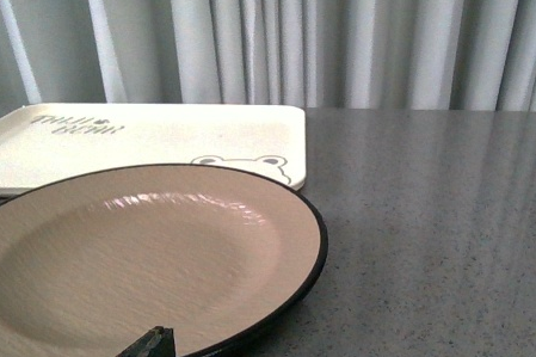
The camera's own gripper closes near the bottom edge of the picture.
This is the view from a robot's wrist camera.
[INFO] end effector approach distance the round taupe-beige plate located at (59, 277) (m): 0.166
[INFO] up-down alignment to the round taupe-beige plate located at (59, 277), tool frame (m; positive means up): -0.101
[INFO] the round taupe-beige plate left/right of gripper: left
